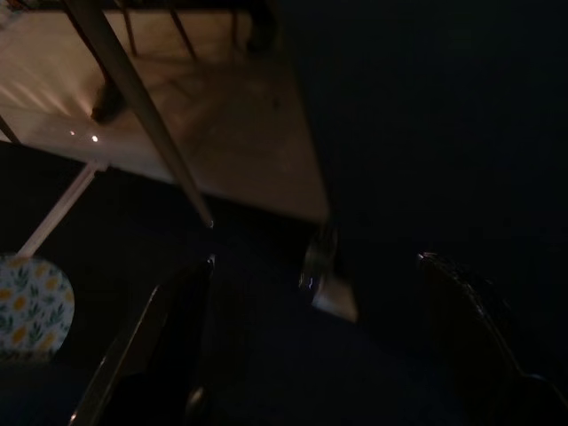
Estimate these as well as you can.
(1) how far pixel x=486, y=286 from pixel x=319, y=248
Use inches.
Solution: Roughly 31 in
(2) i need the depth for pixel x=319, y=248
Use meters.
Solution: Roughly 0.86 m
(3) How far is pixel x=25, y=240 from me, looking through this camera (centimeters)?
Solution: Roughly 120 cm
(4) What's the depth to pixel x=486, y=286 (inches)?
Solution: Roughly 3 in
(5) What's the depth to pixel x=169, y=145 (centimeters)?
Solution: Roughly 82 cm
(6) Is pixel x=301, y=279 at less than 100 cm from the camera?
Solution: Yes
